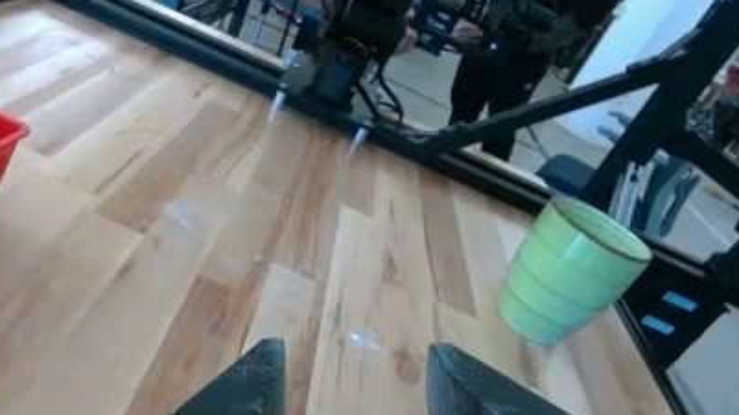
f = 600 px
1. How wide is the green cup from the gripper's point of view, in centimetres?
8.2
2. From where this photo was taken, how far away is the green cup, in centimetres?
45.1
3. Sanity check: how long is the green cup really, in centimetres?
12.9
